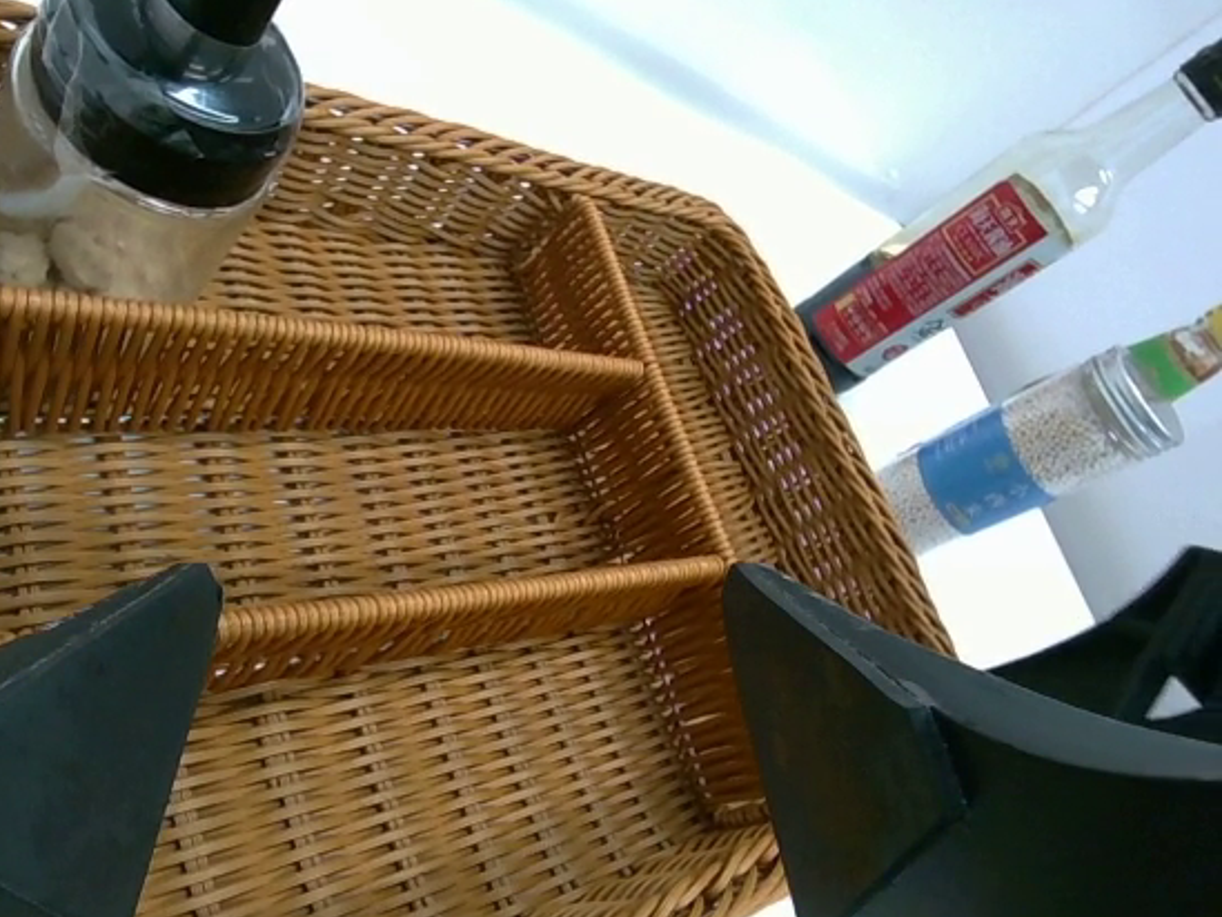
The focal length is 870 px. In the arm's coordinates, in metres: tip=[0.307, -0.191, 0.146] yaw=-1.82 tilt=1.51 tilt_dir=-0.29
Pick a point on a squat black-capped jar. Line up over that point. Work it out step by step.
Squat black-capped jar: pixel (154, 130)
Spot straight below the gripper: (216, 766)
Gap right in the picture ≈ -0.070 m
Gap up in the picture ≈ 0.097 m
Picture right, in the arm's axes = (cos(yaw), sin(yaw)) = (cos(-1.82), sin(-1.82)) = (-0.247, -0.969)
Picture up, in the arm's axes = (-sin(yaw), cos(yaw)) = (0.969, -0.247)
Move = gap right × picture right + gap up × picture up = -0.070 × (-0.247, -0.969) + 0.097 × (0.969, -0.247) = (0.111, 0.044) m
Target = tip + move = (0.307, -0.191) + (0.111, 0.044) = (0.418, -0.147) m
Length of the move = √(0.111² + 0.044²) = 0.119 m
Lined up to begin with (within 0.02 m)? 0.119 ≥ 0.02, so no
